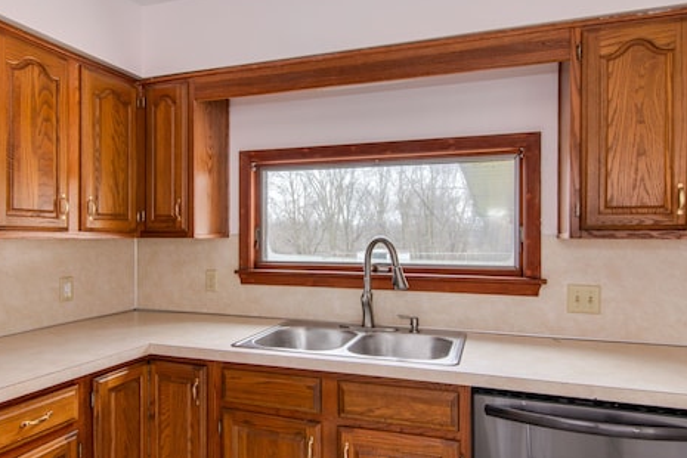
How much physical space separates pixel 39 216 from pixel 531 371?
1842 mm

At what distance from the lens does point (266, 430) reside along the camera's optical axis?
1.83m

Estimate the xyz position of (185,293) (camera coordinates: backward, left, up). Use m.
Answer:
(-2.68, 0.86, -0.35)

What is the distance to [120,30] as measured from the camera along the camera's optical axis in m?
2.33

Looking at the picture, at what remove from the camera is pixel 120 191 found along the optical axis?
226 centimetres

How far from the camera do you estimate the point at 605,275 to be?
2.10 metres

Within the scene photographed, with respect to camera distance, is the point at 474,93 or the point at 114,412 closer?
the point at 114,412

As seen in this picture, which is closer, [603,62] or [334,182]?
[603,62]

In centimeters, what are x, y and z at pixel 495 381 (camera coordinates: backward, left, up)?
(-159, -47, -48)

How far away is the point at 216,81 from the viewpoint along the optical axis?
231 centimetres

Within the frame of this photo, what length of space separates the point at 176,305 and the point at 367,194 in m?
1.20

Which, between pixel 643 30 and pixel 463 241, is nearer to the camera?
pixel 643 30

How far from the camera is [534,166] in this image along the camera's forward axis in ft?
7.18

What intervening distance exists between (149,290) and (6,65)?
4.52 feet

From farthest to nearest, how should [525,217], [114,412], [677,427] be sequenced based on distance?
[525,217]
[114,412]
[677,427]

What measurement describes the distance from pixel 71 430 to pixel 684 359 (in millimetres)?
2123

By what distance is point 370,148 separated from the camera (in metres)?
2.40

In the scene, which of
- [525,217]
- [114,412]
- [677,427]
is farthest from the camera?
[525,217]

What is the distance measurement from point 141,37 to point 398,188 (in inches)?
57.8

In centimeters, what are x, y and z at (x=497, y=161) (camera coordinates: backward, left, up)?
(-230, -68, 30)

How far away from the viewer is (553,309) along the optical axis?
2.15 m

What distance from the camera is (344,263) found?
2492 mm

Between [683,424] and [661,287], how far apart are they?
76 cm
